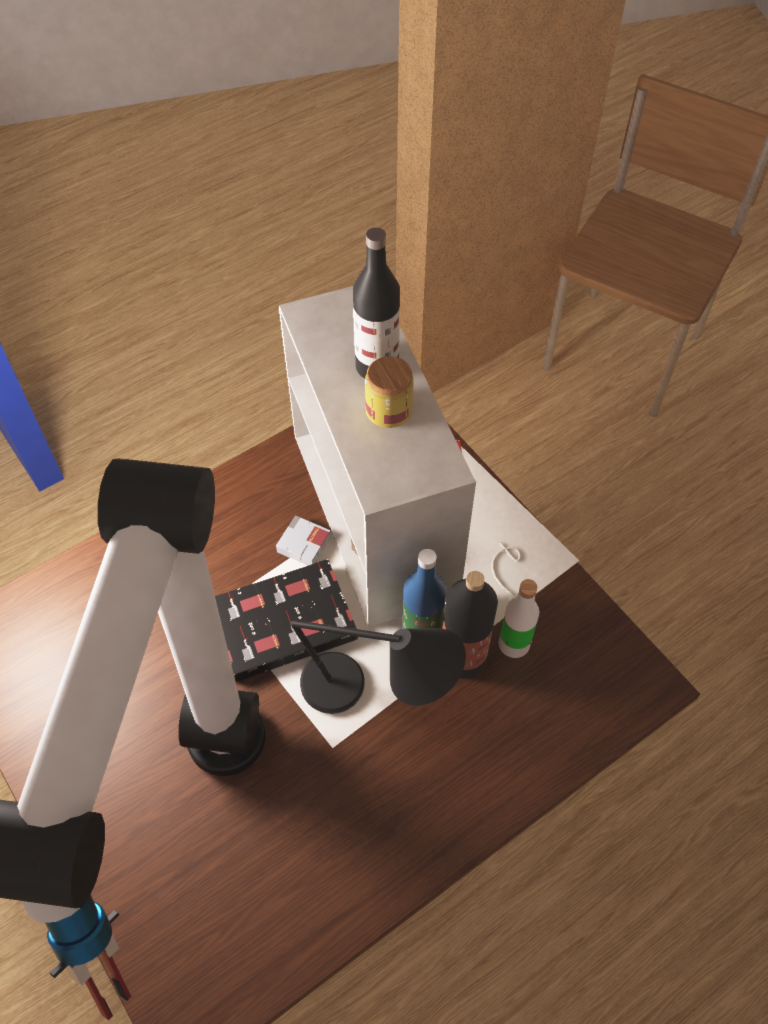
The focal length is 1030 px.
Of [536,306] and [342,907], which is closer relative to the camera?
[342,907]

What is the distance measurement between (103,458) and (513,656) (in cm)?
175.3

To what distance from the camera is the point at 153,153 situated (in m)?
3.981

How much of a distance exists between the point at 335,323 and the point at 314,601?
0.528 metres

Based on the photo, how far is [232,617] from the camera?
1951 mm

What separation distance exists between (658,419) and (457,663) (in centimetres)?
187.2

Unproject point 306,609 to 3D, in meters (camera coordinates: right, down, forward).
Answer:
(-0.148, 0.186, 1.960)

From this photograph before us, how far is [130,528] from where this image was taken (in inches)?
48.22

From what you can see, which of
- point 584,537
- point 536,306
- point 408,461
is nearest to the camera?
point 408,461

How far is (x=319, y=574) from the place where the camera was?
200.0 cm

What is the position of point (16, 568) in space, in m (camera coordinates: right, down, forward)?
(-1.077, 0.166, 3.003)

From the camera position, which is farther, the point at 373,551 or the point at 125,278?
the point at 125,278

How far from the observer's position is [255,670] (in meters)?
1.908

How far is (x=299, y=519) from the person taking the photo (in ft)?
6.813

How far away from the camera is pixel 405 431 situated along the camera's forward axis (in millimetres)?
1722

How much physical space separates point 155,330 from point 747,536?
6.678 feet

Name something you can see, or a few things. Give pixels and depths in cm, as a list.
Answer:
- box (303, 541): 204.9 cm

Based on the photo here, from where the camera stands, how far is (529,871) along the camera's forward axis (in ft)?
8.351
